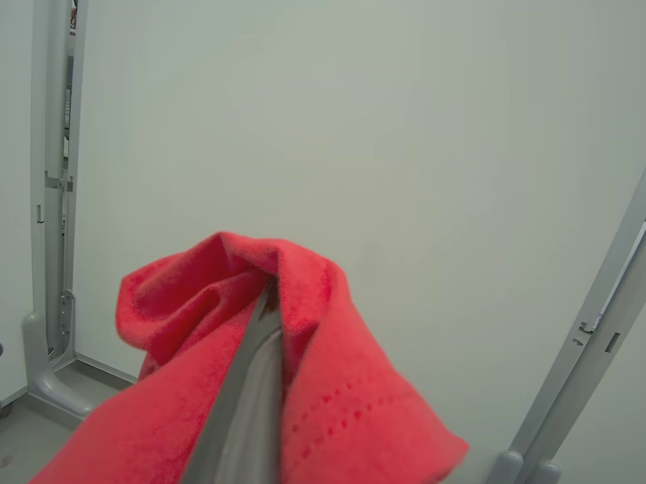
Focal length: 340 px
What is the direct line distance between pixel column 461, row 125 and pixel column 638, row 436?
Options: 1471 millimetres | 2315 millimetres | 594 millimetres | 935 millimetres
594 millimetres
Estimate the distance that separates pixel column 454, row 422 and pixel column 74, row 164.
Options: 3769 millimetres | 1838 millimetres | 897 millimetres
897 millimetres
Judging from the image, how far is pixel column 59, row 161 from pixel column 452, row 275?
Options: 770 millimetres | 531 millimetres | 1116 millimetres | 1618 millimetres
770 millimetres
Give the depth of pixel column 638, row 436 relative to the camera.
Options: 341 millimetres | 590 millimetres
590 millimetres
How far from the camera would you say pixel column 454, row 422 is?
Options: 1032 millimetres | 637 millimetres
637 millimetres
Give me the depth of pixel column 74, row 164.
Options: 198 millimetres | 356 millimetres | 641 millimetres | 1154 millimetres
641 millimetres
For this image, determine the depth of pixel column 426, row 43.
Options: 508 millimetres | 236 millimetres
508 millimetres
